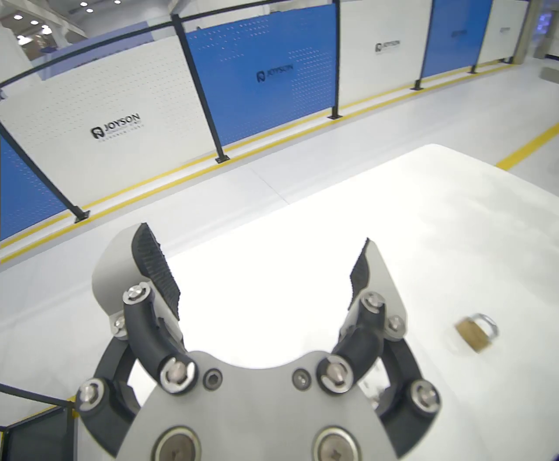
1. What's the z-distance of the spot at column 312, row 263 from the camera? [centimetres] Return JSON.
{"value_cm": 43.3}
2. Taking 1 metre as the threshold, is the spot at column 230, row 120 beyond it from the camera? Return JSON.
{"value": true}
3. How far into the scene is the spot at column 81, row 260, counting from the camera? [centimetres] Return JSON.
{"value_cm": 153.7}
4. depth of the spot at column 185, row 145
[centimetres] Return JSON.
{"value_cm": 201.1}
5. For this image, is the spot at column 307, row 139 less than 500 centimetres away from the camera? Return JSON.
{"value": true}
